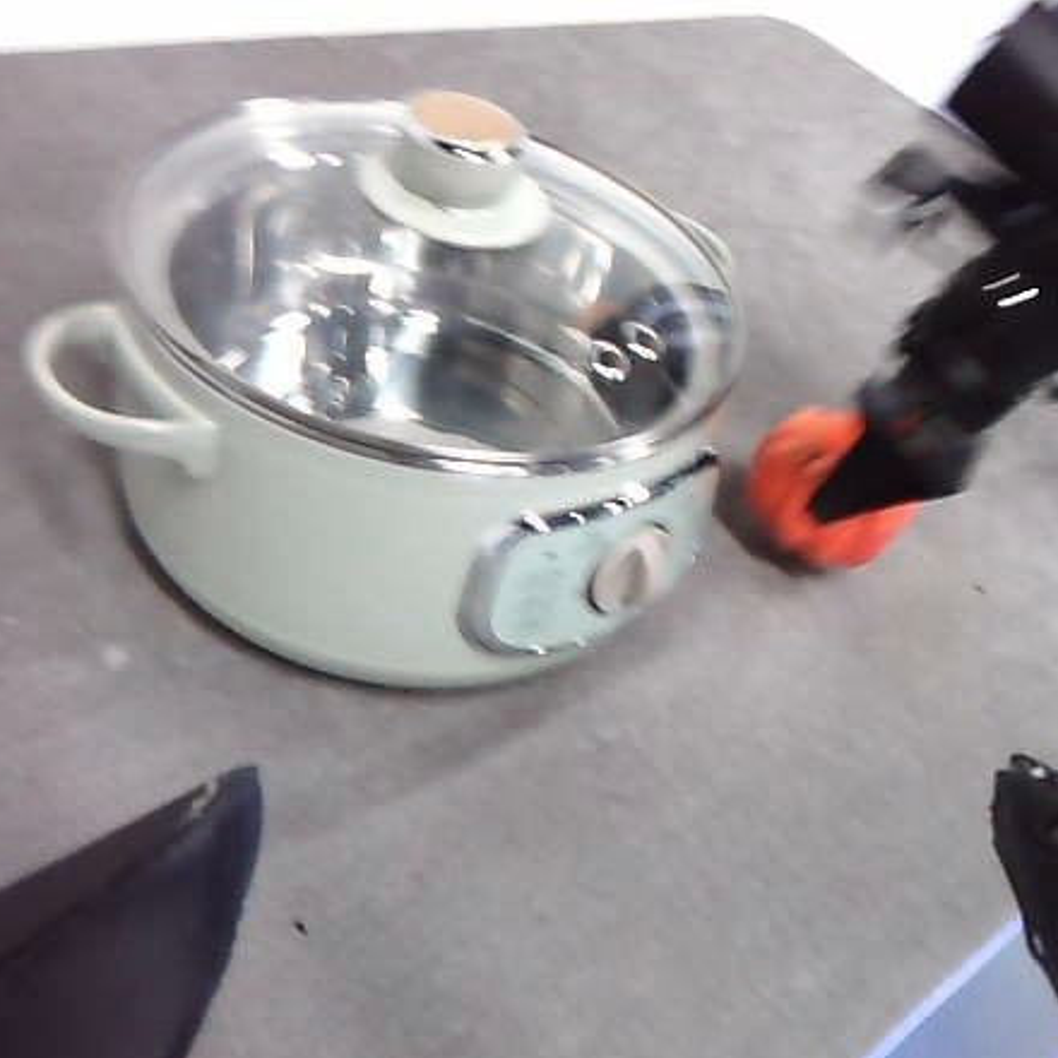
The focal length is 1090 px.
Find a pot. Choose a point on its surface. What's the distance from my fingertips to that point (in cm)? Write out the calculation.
Where the fingertips would meet: pixel (631, 796), depth ≈ 13.3 cm
Pot: pixel (388, 458), depth ≈ 34.5 cm
Forward = object depth - fingertip depth = 34.5 - 13.3 = 21.2 cm
Right of the fingertips ≈ -7.7 cm
Down from the fingertips ≈ -6.4 cm
Distance = √(forward² + right² + down²) = √(21.2² + (-7.7)² + (-6.4)²) = 23.4 cm
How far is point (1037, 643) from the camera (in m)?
0.57
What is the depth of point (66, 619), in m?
0.44
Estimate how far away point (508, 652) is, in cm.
41.5
